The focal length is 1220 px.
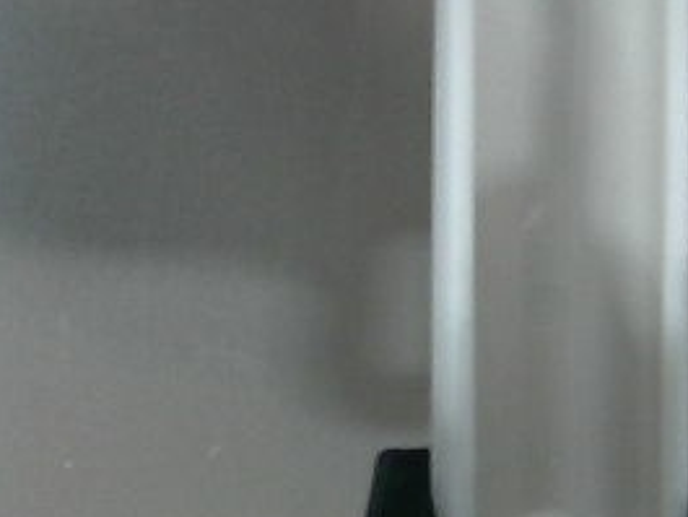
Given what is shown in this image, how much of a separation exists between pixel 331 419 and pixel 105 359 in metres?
0.044

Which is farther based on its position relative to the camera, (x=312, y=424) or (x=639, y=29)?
(x=312, y=424)

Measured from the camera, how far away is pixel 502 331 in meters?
0.157

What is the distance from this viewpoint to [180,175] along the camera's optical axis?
22.3 cm

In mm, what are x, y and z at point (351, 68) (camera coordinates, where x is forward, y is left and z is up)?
(216, -1, 34)

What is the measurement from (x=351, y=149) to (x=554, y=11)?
69 mm

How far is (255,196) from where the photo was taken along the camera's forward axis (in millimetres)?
223

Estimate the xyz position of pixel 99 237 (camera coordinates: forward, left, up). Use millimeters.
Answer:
(227, 44, 4)

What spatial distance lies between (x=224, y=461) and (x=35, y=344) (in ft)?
0.136

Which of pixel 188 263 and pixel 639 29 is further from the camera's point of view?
pixel 188 263

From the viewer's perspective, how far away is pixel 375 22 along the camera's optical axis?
21.3 centimetres

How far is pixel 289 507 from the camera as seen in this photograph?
0.239m

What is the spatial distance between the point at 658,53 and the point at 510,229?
1.16 inches

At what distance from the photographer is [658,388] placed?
0.477 feet

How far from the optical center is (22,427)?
0.238 m

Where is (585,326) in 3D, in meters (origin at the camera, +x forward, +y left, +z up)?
(0.156, -0.031, -0.009)

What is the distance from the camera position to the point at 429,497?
0.465 ft

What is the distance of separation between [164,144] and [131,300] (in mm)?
30

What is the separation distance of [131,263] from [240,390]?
0.031 metres

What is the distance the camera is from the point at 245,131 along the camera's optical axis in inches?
8.67
